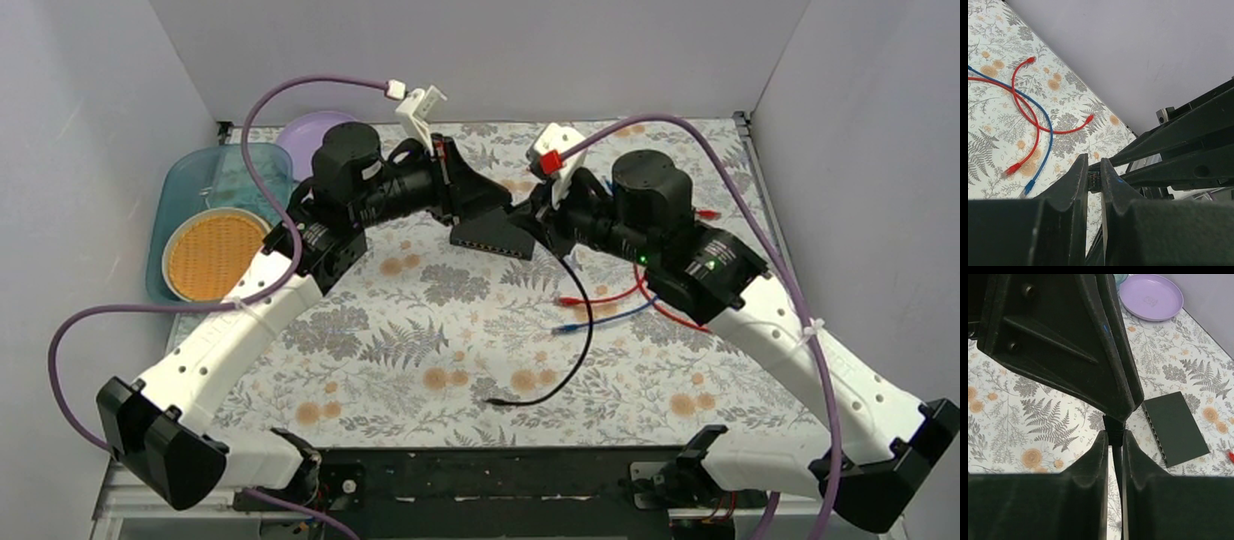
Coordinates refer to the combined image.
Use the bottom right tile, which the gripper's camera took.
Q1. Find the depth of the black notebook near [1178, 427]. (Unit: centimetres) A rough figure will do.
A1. 50 cm

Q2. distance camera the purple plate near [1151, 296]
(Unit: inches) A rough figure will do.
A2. 27 in

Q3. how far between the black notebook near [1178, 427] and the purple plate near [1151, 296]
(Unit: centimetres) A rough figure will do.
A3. 44 cm

